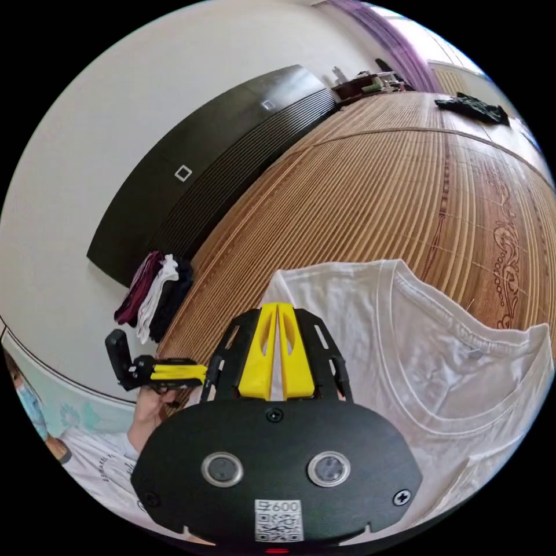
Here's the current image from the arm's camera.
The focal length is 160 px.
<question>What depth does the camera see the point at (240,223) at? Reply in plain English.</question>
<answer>From the viewpoint of this photo, the point at (240,223) is 601 mm away.</answer>
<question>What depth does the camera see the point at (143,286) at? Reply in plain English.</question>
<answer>From the viewpoint of this photo, the point at (143,286) is 590 mm away.</answer>
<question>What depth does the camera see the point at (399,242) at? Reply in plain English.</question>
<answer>From the viewpoint of this photo, the point at (399,242) is 214 mm away.</answer>
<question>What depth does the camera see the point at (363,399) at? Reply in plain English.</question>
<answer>From the viewpoint of this photo, the point at (363,399) is 159 mm away.</answer>
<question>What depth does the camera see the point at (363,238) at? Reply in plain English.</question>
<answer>From the viewpoint of this photo, the point at (363,238) is 262 mm away.</answer>
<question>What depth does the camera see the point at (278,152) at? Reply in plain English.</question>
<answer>From the viewpoint of this photo, the point at (278,152) is 1071 mm away.</answer>
